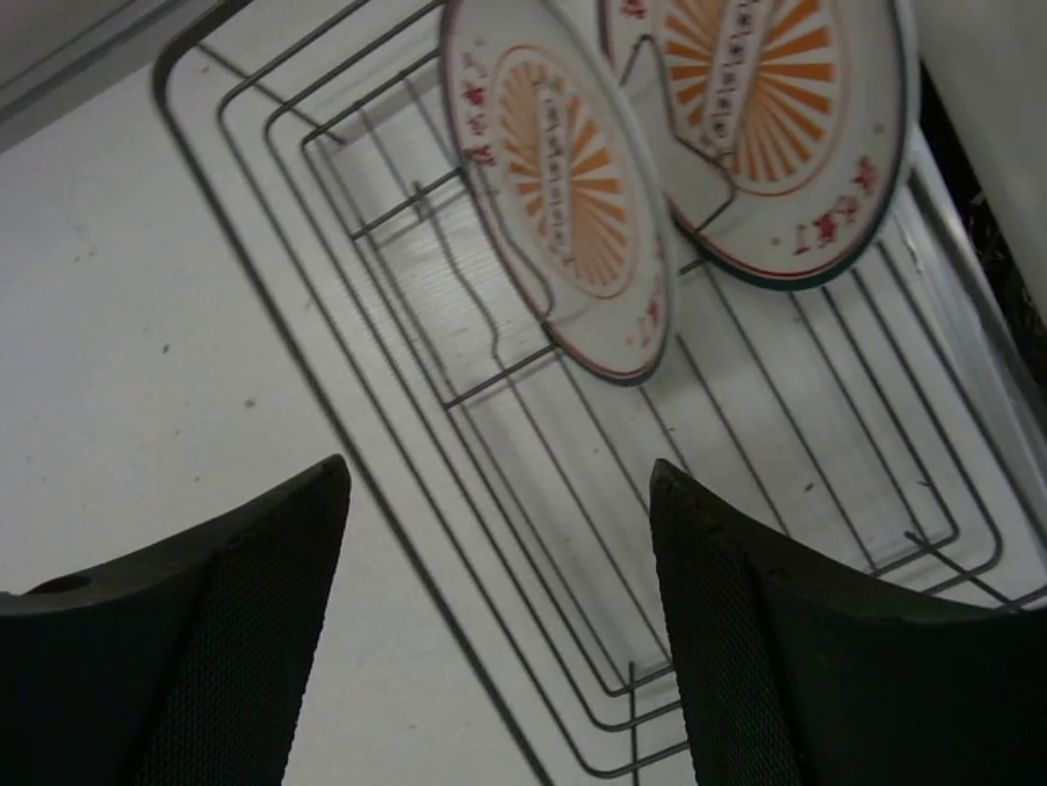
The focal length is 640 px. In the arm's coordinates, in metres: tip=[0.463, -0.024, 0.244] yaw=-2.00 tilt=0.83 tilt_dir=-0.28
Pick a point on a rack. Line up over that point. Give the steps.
Rack: pixel (826, 408)
Spot straight below the gripper: (577, 402)
Error right in the image ≈ 0.139 m
Error up in the image ≈ 0.000 m
Image right, in the arm's axes = (cos(yaw), sin(yaw)) = (cos(-2.00), sin(-2.00)) = (-0.416, -0.909)
Image up, in the arm's axes = (-sin(yaw), cos(yaw)) = (0.909, -0.416)
Move = error right · image right + error up · image up = 0.139 · (-0.416, -0.909) + 0.000 · (0.909, -0.416) = (-0.058, -0.126) m
Goal = tip + move = (0.463, -0.024) + (-0.058, -0.126) = (0.405, -0.150) m
Length of the move = √((-0.058)² + (-0.126)²) = 0.139 m
Lined up to begin with (within 0.02 m)? 0.139 ≥ 0.02, so no
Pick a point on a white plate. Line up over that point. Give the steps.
White plate: pixel (561, 172)
Spot straight below the gripper: (577, 402)
Error right in the image ≈ -0.001 m
Error up in the image ≈ 0.105 m
Image right, in the arm's axes = (cos(yaw), sin(yaw)) = (cos(-2.00), sin(-2.00)) = (-0.416, -0.909)
Image up, in the arm's axes = (-sin(yaw), cos(yaw)) = (0.909, -0.416)
Move = error right · image right + error up · image up = -0.001 · (-0.416, -0.909) + 0.105 · (0.909, -0.416) = (0.096, -0.043) m
Goal = tip + move = (0.463, -0.024) + (0.096, -0.043) = (0.559, -0.067) m
Length of the move = √(0.096² + (-0.043)²) = 0.105 m
Lined up to begin with (within 0.02 m)? 0.105 ≥ 0.02, so no
